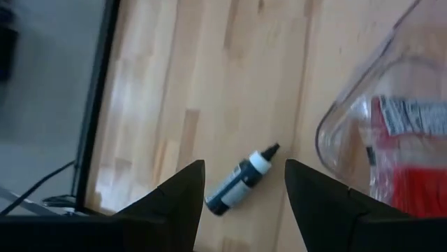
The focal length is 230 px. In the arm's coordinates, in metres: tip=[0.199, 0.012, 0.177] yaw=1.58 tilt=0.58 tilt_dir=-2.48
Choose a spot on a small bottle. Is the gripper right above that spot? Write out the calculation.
Small bottle: pixel (241, 181)
Going straight down, the gripper lands at: (290, 157)
Gap right in the image ≈ -0.053 m
Gap up in the image ≈ -0.029 m
Image right, in the arm's axes = (cos(yaw), sin(yaw)) = (cos(1.58), sin(1.58)) = (-0.009, 1.000)
Image up, in the arm's axes = (-sin(yaw), cos(yaw)) = (-1.000, -0.009)
Move = gap right * image right + gap up * image up = -0.053 * (-0.009, 1.000) + (-0.029) * (-1.000, -0.009) = (0.029, -0.053) m
New position = tip + move = (0.199, 0.012) + (0.029, -0.053) = (0.228, -0.041) m
Distance to move = sqrt(0.029^2 + (-0.053)^2) = 0.060 m
Lined up (within 0.02 m)? 0.060 >= 0.02, so no
